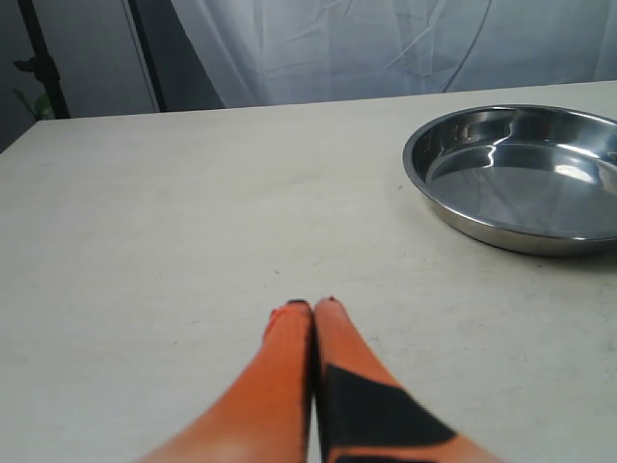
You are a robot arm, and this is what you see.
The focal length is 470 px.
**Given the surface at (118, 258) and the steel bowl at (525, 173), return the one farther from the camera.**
the steel bowl at (525, 173)

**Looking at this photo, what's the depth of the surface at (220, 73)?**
~842 mm

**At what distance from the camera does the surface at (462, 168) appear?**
~528 mm

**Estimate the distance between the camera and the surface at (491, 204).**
~469 mm

